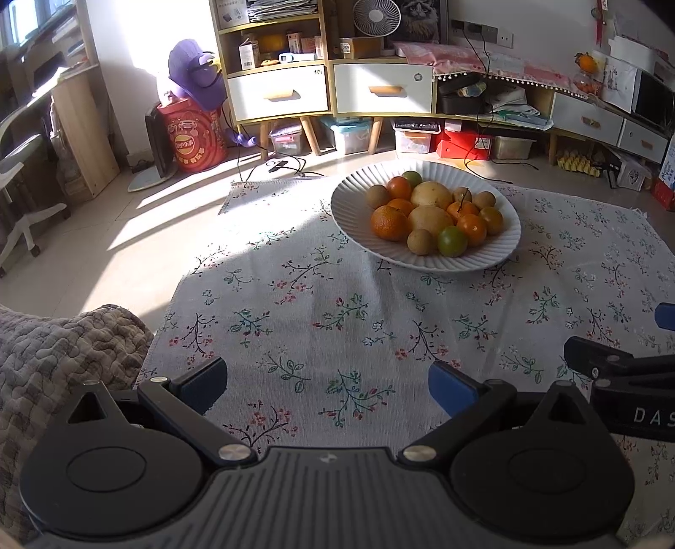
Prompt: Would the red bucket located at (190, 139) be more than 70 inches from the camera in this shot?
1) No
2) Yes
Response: 1

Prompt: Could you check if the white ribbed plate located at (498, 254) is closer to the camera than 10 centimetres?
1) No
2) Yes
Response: 1

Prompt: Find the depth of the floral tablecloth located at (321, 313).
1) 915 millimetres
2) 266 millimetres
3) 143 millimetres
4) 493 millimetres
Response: 2

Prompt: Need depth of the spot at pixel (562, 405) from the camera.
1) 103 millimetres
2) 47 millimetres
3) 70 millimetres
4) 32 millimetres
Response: 3

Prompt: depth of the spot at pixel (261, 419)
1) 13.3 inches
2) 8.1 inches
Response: 2

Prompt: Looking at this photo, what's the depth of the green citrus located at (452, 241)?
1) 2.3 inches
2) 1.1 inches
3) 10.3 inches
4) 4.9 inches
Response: 3

